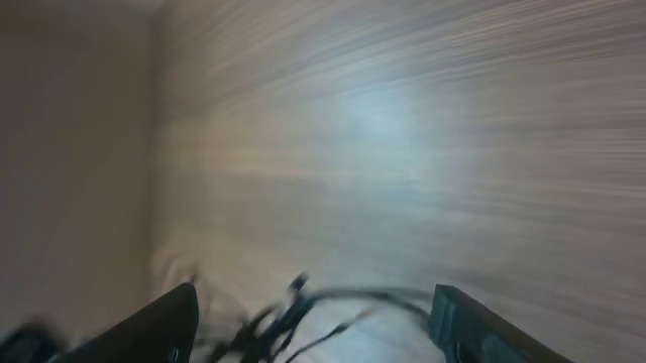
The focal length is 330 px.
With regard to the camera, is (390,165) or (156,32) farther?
(156,32)

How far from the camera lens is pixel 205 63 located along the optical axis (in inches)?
24.21

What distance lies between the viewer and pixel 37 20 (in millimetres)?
677

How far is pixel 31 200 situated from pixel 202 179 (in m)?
0.388

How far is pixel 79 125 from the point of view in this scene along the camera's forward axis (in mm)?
732

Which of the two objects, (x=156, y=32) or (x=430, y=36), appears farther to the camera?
(x=156, y=32)

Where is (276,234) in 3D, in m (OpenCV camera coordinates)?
(-0.062, 0.077, 0.467)

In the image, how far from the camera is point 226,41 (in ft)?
1.832

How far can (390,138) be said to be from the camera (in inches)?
13.22

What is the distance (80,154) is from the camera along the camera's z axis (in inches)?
28.94

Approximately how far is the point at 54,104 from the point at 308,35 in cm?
62.7

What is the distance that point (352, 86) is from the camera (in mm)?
368

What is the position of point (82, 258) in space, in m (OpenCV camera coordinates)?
(-0.546, 0.180, 0.745)

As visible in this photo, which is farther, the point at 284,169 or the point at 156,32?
the point at 156,32

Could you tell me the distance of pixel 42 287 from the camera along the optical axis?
2.296 feet

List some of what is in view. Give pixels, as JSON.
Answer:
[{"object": "cables", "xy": [302, 309]}]

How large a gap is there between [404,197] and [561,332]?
0.159 metres

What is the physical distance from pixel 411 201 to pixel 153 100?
727mm
